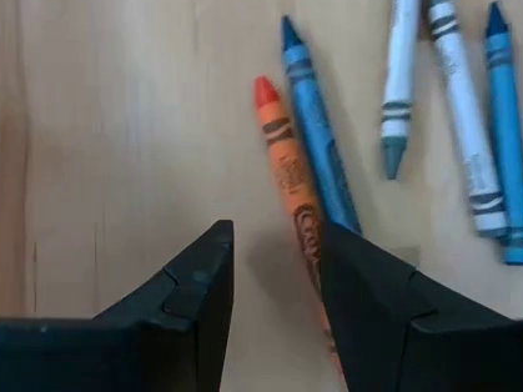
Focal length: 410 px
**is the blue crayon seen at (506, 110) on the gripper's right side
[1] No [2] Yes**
2

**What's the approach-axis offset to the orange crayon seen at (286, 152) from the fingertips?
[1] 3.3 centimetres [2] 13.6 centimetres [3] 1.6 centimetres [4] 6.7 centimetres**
3

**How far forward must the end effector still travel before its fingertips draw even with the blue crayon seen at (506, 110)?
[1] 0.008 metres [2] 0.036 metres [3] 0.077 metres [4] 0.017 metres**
2

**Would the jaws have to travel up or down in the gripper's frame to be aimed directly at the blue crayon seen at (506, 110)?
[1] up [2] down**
1

